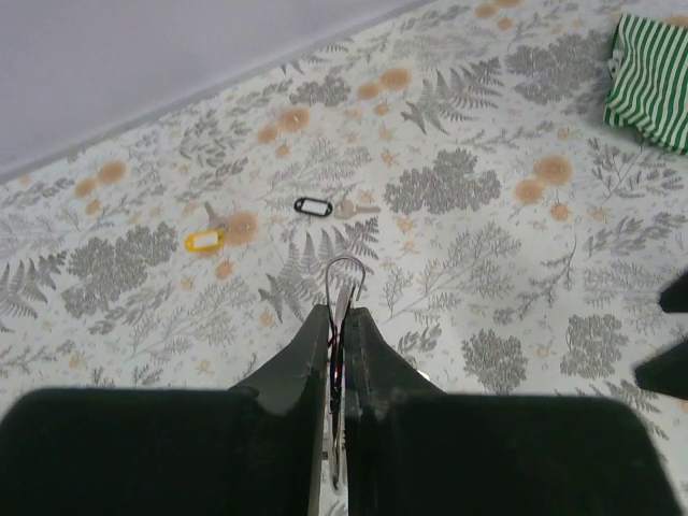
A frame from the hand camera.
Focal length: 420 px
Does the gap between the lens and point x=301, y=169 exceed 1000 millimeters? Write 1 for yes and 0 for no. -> 0
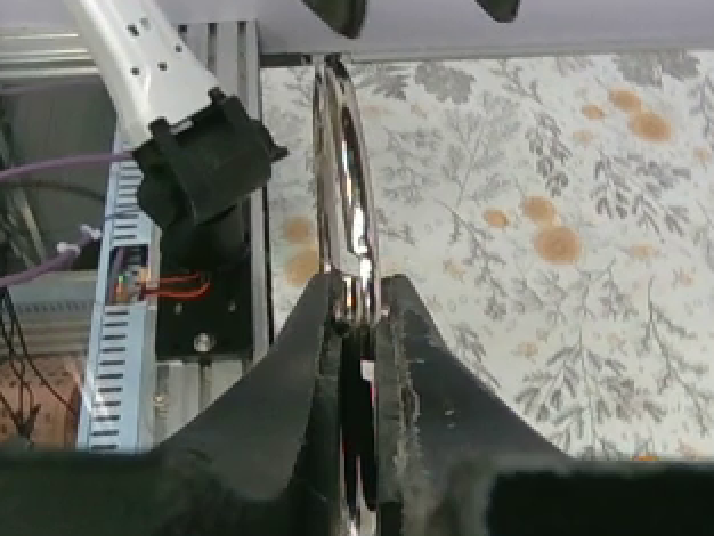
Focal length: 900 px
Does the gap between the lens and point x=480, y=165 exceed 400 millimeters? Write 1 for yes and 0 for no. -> 1
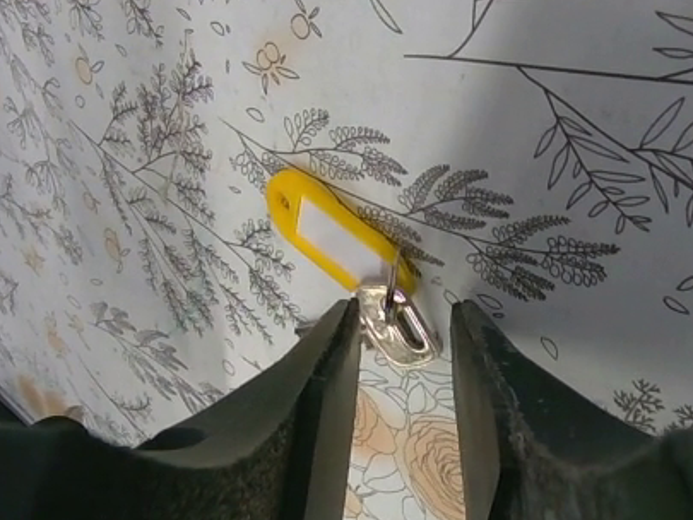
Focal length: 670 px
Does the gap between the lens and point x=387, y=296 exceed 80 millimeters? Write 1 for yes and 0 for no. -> 1
